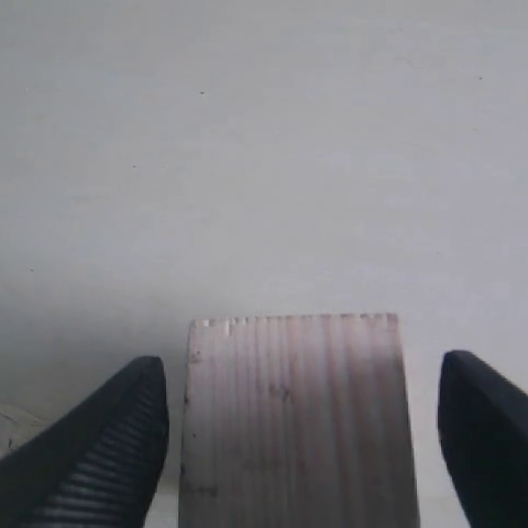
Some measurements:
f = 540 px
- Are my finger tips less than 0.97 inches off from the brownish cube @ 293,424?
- yes
